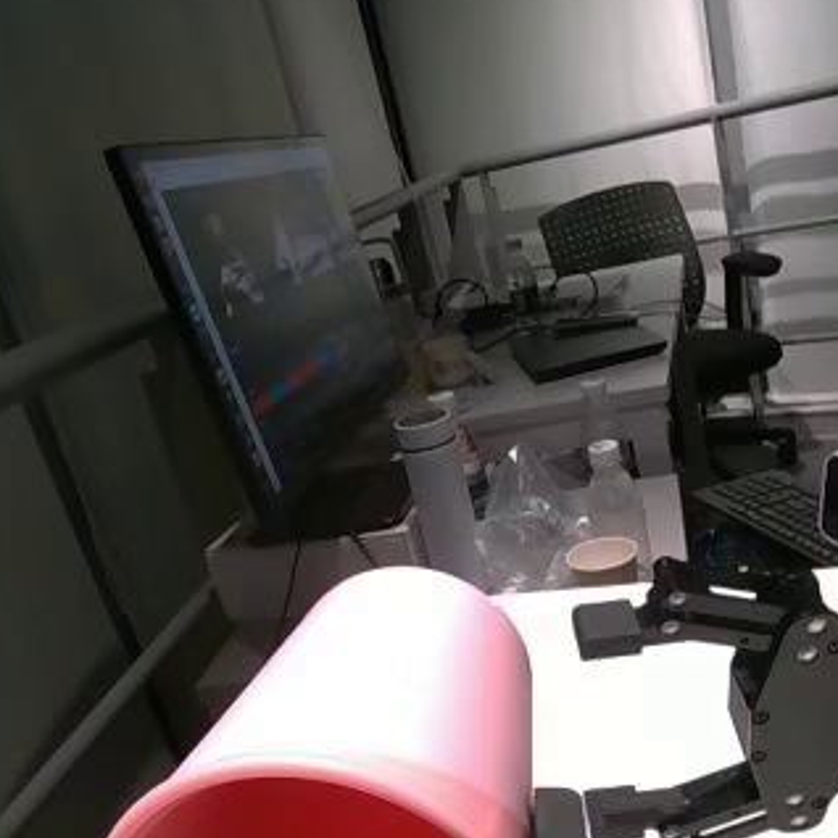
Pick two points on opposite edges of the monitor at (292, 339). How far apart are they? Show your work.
Actual span ~ 36.1 cm
Edge pixels: (211, 144), (338, 448)
Span in the image = sqrt((338 - 211)**2 + (448 - 144)**2) = 329 px
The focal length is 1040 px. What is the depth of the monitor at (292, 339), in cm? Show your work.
Distance = focal length * actual span / span in the image = 1040 * 36.1 / 329 = 114.1 cm
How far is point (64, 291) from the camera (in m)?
1.432
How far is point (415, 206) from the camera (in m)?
2.807
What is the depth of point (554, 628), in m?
0.740
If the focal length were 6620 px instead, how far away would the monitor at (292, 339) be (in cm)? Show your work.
Distance = focal length * actual span / span in the image = 6620 * 36.1 / 329 = 726.4 cm
